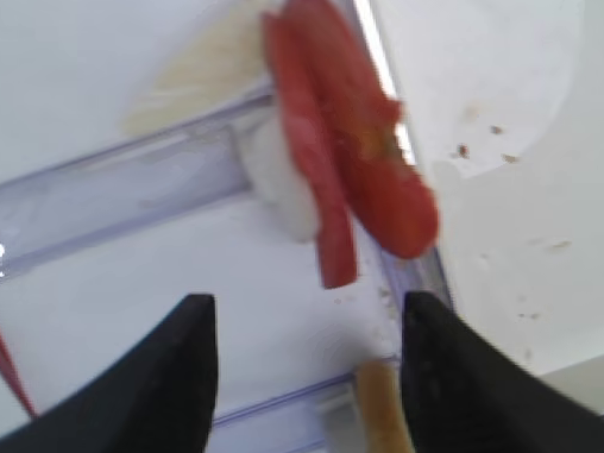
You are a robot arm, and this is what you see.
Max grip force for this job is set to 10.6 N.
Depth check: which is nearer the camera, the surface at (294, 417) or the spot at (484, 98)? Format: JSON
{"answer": "spot at (484, 98)"}
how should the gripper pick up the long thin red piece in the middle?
gently, with a light pinch
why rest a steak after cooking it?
so it keeps its juices
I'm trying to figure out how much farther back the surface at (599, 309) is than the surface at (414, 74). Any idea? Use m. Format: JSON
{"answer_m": 0.055}
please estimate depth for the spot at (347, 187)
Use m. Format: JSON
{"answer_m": 0.184}
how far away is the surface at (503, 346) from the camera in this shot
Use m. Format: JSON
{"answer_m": 0.274}
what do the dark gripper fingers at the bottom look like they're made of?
black plastic or rubber
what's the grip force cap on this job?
The grip force is capped at 10.6 N.
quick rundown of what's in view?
Two long red pieces, a whitish lump, a pale yellowish piece, a tan item near the bottom, white and grey surfaces, and two dark gripper fingers.
